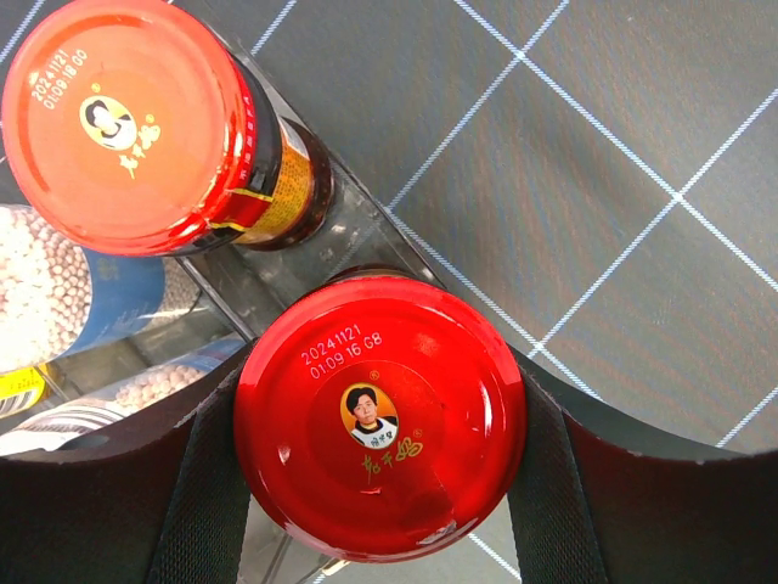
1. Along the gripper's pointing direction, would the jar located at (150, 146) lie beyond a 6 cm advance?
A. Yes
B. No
B. No
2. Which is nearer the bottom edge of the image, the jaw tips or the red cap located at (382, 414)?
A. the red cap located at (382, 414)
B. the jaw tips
A. the red cap located at (382, 414)
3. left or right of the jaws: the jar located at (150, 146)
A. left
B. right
A. left
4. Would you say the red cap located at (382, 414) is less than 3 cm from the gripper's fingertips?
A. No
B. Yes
A. No
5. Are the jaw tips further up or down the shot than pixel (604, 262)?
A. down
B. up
A. down
